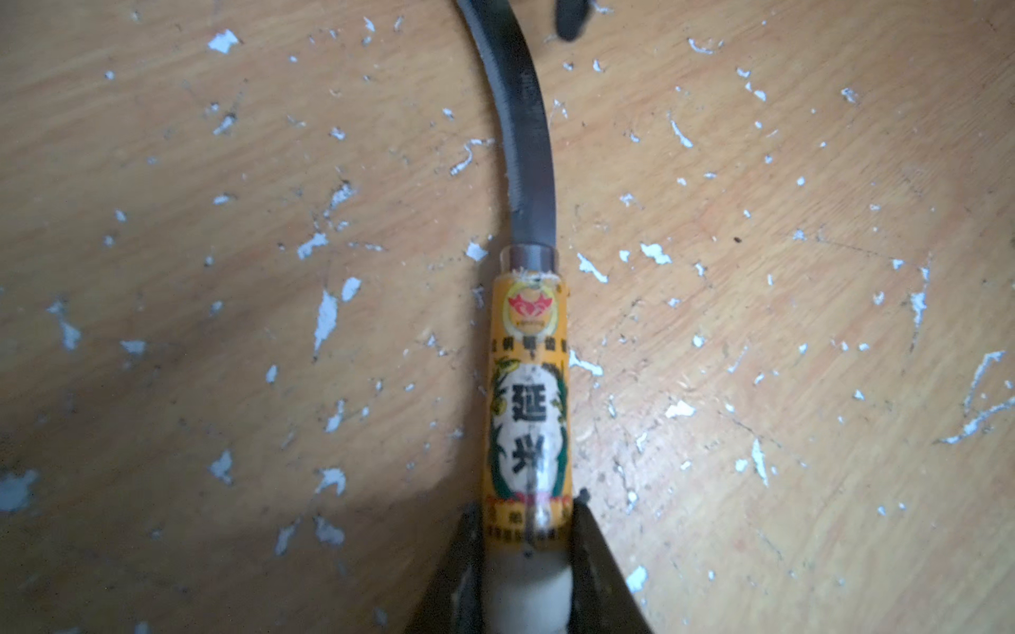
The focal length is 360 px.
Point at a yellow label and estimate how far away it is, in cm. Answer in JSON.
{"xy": [526, 474], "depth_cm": 7.7}
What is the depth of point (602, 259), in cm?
11.7
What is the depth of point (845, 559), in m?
0.12
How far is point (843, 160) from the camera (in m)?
0.15
